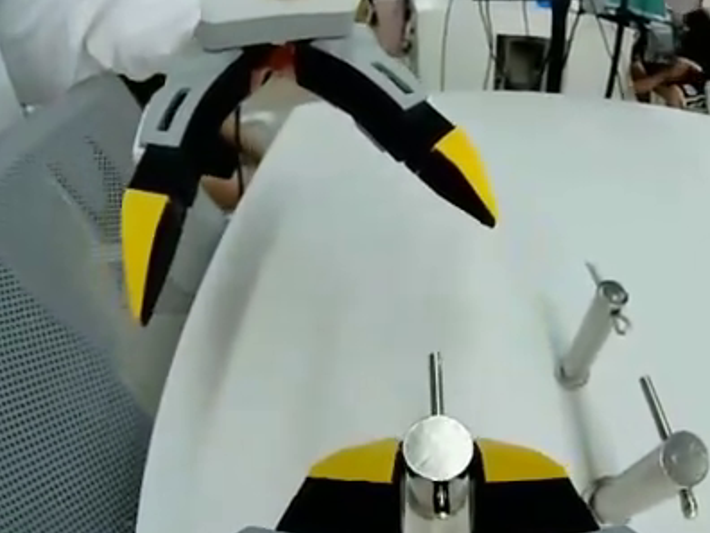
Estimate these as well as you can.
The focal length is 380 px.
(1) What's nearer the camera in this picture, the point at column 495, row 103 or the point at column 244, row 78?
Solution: The point at column 244, row 78.
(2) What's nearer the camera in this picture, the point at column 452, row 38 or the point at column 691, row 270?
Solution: The point at column 691, row 270.
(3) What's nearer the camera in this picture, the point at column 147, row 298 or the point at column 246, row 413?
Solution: The point at column 147, row 298.
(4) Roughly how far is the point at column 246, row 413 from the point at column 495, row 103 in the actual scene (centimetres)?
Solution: 44.9 centimetres.
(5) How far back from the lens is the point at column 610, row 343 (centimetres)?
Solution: 16.9 centimetres.
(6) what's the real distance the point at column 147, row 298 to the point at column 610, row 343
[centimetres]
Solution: 22.0 centimetres.
